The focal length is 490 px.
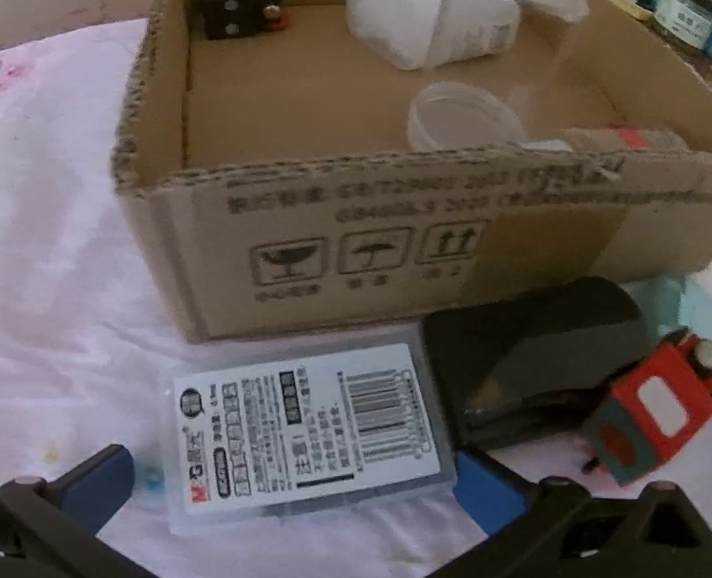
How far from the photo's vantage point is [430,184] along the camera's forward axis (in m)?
0.119

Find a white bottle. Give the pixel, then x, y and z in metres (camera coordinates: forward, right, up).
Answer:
[397,22], at (0.231, 0.025, 0.140)

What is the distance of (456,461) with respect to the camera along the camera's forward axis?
138 millimetres

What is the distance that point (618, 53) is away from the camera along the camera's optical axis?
238 mm

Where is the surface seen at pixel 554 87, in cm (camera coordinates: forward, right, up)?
(26.1, 12.1, 12.2)

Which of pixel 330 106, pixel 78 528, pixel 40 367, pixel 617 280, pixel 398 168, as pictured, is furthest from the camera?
pixel 330 106

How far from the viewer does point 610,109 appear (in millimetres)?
254

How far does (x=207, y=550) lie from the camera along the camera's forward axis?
0.126 m

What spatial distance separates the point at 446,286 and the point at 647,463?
3.44 inches

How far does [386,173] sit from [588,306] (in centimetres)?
10.0

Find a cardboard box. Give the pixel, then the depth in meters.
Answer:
(431, 260), 0.149 meters

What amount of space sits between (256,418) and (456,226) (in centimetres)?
8.1

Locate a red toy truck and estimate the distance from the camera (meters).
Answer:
[653,411], 0.118 meters

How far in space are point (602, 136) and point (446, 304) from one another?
0.093m

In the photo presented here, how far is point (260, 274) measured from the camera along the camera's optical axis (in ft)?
0.444

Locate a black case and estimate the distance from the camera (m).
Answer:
(535, 365), 0.151 m

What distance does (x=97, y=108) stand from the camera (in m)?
0.227

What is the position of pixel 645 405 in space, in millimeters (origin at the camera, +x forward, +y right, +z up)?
(120, 84, -30)

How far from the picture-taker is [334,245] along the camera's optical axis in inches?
5.17

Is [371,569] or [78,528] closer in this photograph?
[78,528]

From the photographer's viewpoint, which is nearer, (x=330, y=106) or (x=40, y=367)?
(x=40, y=367)

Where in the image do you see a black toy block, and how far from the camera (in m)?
[232,10], 0.239 m

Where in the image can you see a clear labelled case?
(304, 430)
